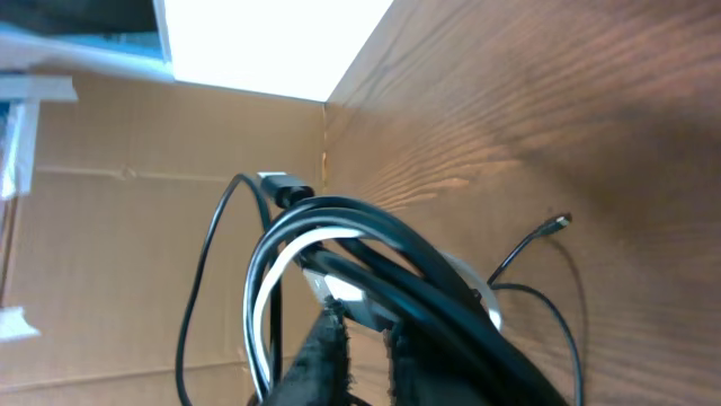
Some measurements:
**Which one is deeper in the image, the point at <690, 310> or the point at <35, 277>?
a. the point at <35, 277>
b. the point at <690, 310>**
a

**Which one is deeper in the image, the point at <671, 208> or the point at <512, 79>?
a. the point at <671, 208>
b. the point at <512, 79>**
b

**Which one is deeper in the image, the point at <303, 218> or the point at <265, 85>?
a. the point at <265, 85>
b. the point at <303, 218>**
a

